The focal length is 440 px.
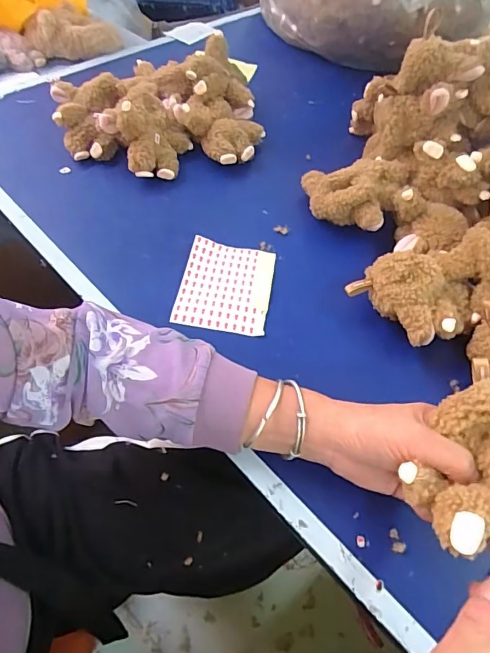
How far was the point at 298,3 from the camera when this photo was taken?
747 mm

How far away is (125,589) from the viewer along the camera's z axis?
488 millimetres

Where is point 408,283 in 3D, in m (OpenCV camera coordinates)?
(0.166, -0.045, 0.442)

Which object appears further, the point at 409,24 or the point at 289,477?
the point at 409,24

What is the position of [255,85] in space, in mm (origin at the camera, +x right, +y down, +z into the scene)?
(20, -435, 753)

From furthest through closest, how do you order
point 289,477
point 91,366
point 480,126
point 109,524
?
point 480,126
point 109,524
point 289,477
point 91,366

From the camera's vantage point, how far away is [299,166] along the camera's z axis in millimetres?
633

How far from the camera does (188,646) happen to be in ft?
2.503

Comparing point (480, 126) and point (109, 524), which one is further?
point (480, 126)

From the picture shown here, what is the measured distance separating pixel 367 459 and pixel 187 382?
0.488 ft

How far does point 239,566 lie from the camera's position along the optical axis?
46.7cm

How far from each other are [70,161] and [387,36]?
0.553m

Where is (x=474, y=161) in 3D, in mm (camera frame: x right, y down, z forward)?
(266, -192, 492)

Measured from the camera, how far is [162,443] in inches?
19.68

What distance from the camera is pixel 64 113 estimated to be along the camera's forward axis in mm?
556

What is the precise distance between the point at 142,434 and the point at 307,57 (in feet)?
2.527

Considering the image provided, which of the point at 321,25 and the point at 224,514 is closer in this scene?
the point at 224,514

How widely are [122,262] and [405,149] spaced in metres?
0.388

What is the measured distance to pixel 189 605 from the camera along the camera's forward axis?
79.4 centimetres

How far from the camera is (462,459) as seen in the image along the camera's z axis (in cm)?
30.3

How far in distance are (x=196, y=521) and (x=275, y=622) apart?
47.0 cm

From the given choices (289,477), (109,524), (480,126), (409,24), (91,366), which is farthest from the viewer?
(409,24)

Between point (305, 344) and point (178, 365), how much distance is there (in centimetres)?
15.9
